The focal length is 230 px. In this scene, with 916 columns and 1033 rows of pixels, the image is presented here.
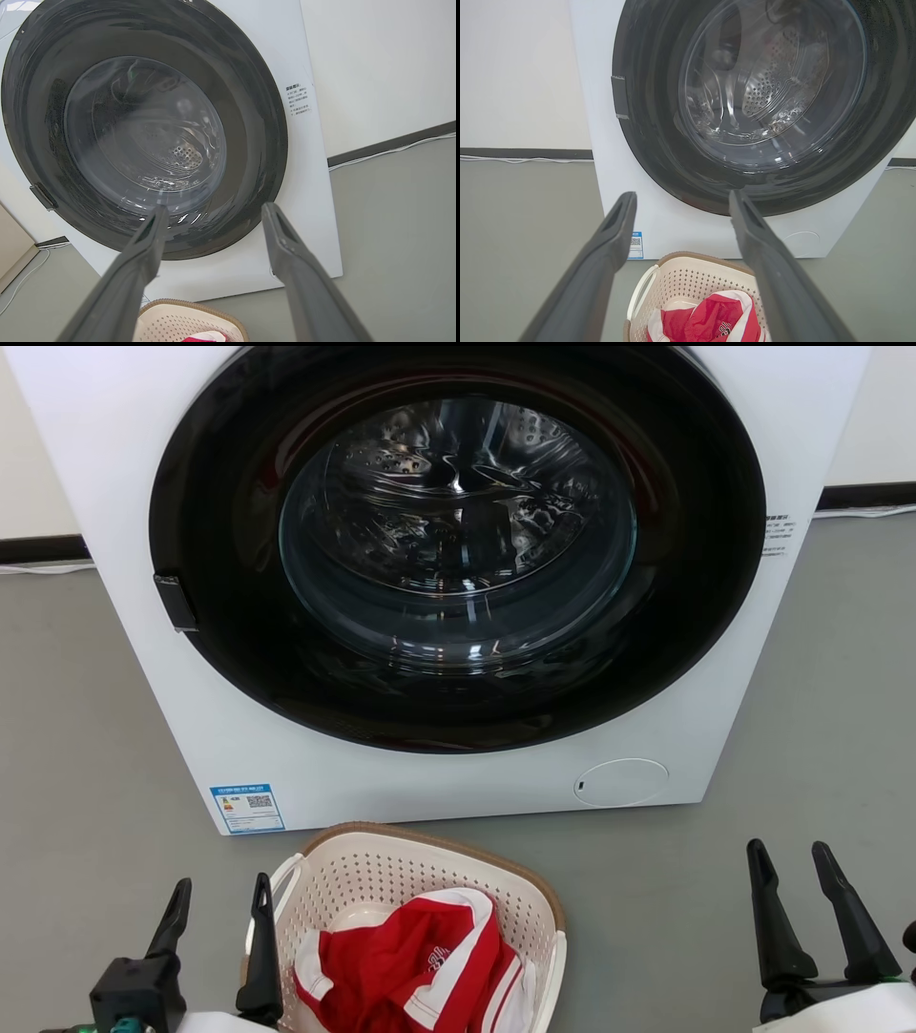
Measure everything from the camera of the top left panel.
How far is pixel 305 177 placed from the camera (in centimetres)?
40.4

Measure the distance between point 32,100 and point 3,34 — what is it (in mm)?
100

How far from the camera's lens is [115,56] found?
1.058ft

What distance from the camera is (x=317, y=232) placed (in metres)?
0.465

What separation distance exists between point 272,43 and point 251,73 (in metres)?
0.055

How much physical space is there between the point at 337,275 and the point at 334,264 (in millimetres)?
38

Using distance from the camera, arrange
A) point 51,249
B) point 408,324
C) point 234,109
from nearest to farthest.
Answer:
point 234,109, point 408,324, point 51,249

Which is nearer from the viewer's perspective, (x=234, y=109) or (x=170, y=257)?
(x=234, y=109)

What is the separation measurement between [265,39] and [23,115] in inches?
15.85

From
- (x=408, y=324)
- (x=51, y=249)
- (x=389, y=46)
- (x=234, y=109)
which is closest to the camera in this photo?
(x=234, y=109)

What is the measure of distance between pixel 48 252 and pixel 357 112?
1499 mm

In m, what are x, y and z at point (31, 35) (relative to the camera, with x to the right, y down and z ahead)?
(-0.265, -0.184, 0.289)

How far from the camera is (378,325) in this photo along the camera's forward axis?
0.465 meters

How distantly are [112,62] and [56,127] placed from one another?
171 mm

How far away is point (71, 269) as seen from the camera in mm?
932

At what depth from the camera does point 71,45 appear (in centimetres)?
30.4

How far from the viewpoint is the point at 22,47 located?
298 mm

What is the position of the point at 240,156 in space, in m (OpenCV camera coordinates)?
(0.019, -0.022, 0.365)

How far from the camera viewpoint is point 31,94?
347 mm

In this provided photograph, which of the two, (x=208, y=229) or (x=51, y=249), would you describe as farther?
(x=51, y=249)

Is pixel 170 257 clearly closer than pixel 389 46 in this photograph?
Yes

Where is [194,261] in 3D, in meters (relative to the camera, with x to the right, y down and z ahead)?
(-0.074, 0.200, 0.517)

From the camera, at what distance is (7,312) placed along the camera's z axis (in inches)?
32.40
